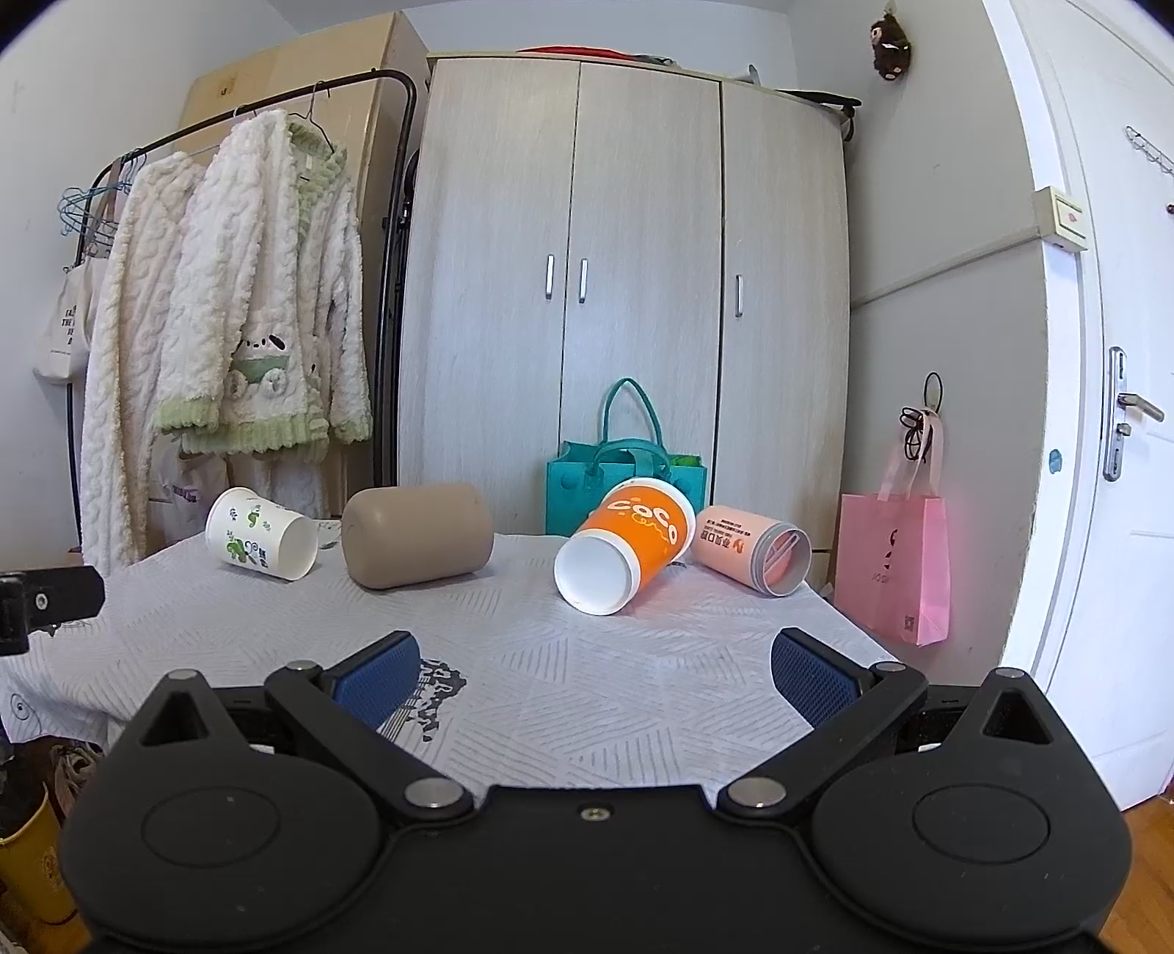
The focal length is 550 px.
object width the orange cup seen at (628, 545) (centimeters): 6.6
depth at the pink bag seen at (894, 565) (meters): 0.894
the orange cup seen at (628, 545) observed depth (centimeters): 37.1
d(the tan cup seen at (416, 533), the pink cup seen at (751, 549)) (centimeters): 25.6
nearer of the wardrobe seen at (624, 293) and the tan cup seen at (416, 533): tan cup
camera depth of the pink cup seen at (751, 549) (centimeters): 42.2
